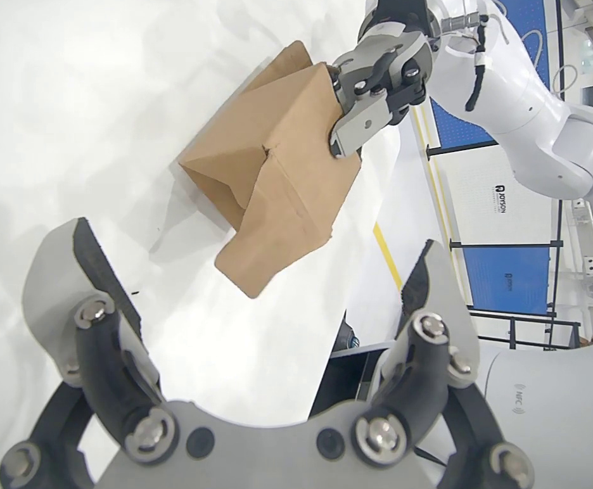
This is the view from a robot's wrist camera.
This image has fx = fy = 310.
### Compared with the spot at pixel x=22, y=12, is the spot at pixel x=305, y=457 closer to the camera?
yes

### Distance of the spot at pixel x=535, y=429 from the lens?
14.5 inches

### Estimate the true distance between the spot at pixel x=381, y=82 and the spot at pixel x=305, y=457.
8.4 inches

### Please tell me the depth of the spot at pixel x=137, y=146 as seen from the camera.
7.1 inches

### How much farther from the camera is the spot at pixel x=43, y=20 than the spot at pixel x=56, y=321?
2.5 inches

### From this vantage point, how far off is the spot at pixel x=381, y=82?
7.9 inches

